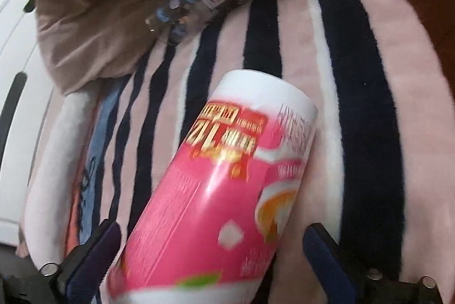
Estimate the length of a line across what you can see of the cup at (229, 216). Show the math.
Physical span ≈ 5.9 cm
Endpoints: (160, 181), (279, 241)
Apparent span = sqrt((279 - 160)^2 + (241 - 181)^2) = 133 px
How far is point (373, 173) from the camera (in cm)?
8.8
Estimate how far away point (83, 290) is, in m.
0.066
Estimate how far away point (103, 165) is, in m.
0.324
